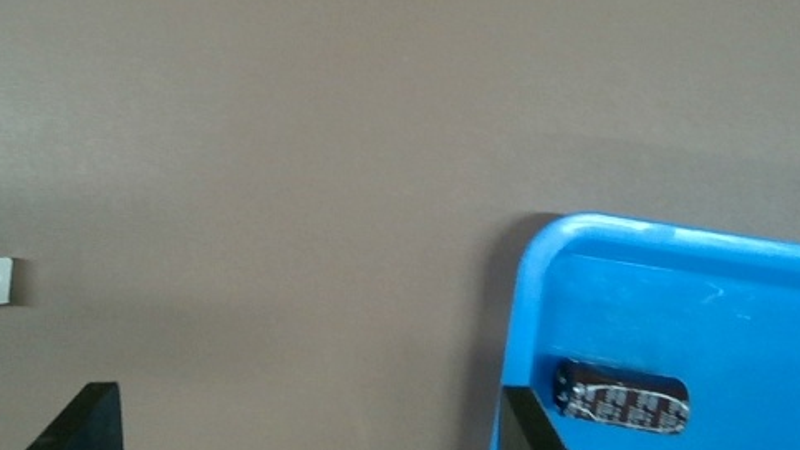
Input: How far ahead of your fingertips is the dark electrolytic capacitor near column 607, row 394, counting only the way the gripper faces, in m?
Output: Around 0.155 metres to go.
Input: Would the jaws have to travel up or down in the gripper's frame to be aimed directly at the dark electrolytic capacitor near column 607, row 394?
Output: Move down.
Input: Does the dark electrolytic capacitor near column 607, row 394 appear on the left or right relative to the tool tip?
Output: Confirmed: right.
